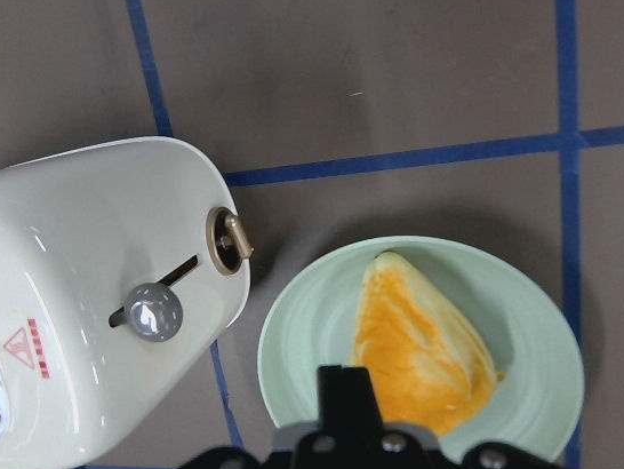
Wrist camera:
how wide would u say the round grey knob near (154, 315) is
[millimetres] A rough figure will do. 24
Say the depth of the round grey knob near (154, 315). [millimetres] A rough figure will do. 206
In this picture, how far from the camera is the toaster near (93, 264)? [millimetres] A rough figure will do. 207
